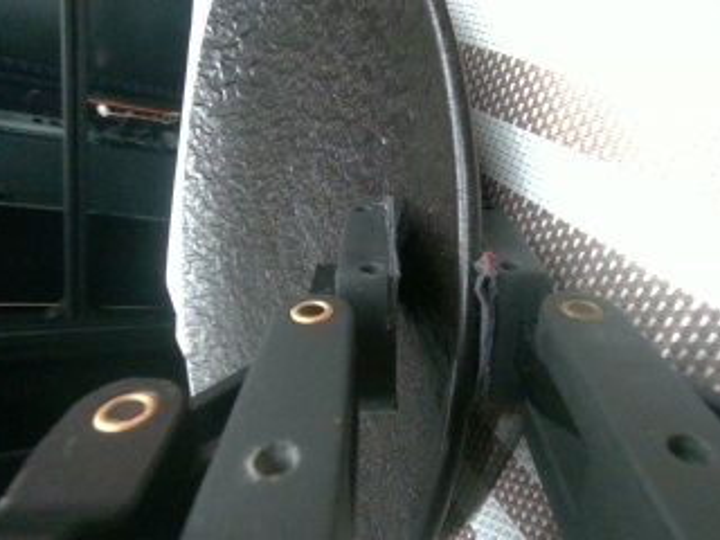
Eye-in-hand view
The vector from the surface at 271,57 to the striped mat at 705,226 has a length of 0.15 m.
The depth of the striped mat at 705,226 is 0.07 m.
From the lens, the dark plate at 302,169 is about 0.16 m away.
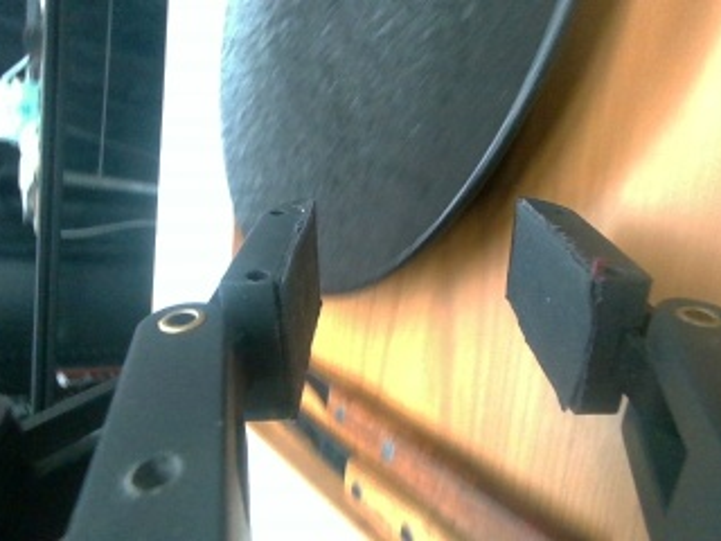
The vector from the surface at 390,176 to the plate at 386,111 has a length of 0.02 m.
The depth of the plate at 386,111 is 0.16 m.
From the lens, the surface at 613,488 is about 0.11 m away.
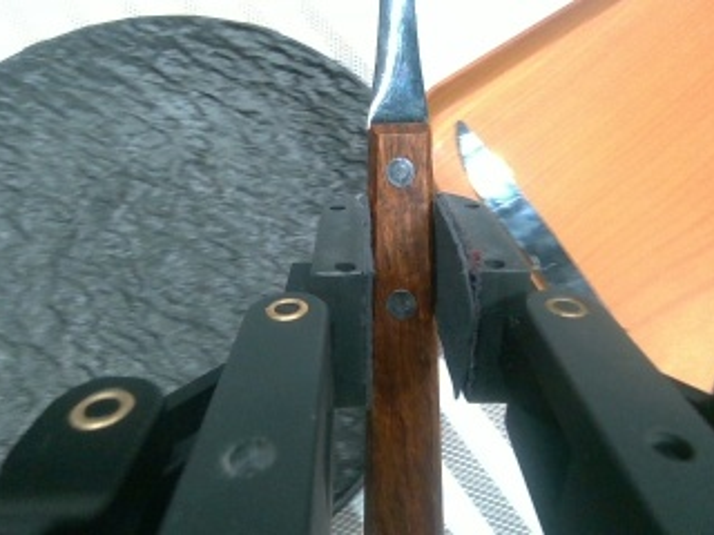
The vector from the wooden-handled steel fork at 400,277 to the dark round textured plate at 103,244 has a length of 0.14 m.
The depth of the wooden-handled steel fork at 400,277 is 0.11 m.
From the lens, the dark round textured plate at 103,244 is about 0.20 m away.
